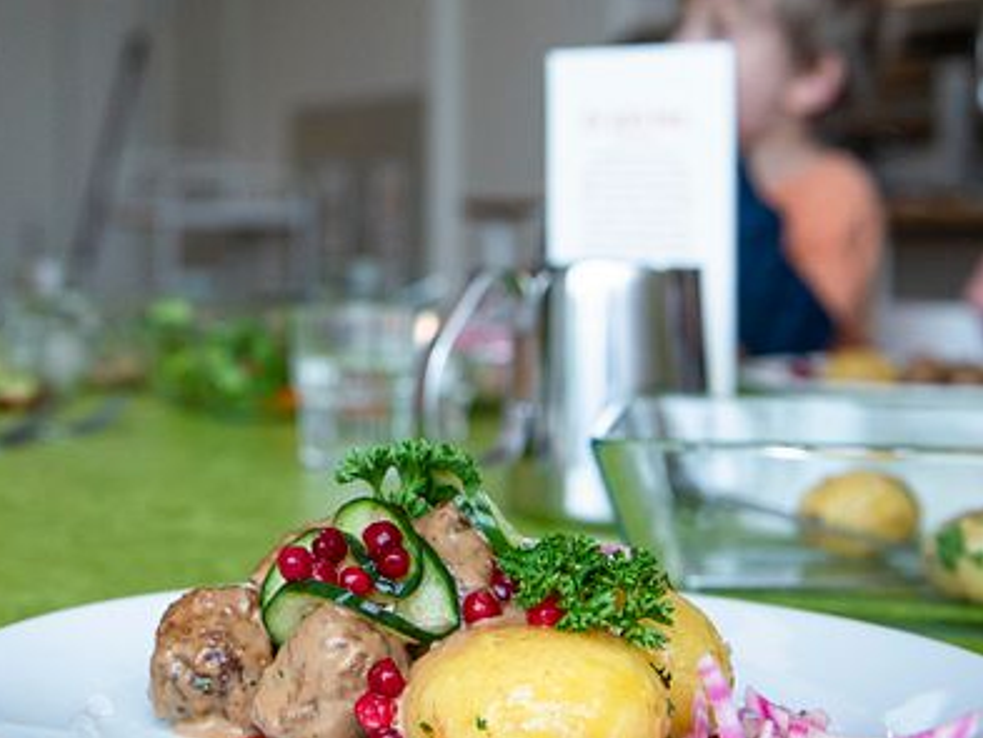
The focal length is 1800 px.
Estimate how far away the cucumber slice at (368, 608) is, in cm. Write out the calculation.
Edges: (261, 611), (457, 611)
True size ~ 6.3 cm
Size in the image = 457 - 261 = 196 px
Distance = focal length * true size / size in the image = 1800 * 6.3 / 196 = 57.9 cm
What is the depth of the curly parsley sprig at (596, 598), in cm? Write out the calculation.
Edges: (497, 562), (673, 601)
True size ~ 5.3 cm
Size in the image = sqrt((673 - 497)**2 + (601 - 562)**2) = 180 px
Distance = focal length * true size / size in the image = 1800 * 5.3 / 180 = 53.0 cm
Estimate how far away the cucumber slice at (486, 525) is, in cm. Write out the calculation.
Edges: (464, 492), (512, 550)
True size ~ 2.5 cm
Size in the image = sqrt((512 - 464)**2 + (550 - 492)**2) = 75 px
Distance = focal length * true size / size in the image = 1800 * 2.5 / 75 = 60.0 cm
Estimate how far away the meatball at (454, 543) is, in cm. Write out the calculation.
Edges: (432, 510), (488, 586)
True size ~ 3.1 cm
Size in the image = sqrt((488 - 432)**2 + (586 - 510)**2) = 94 px
Distance = focal length * true size / size in the image = 1800 * 3.1 / 94 = 59.4 cm
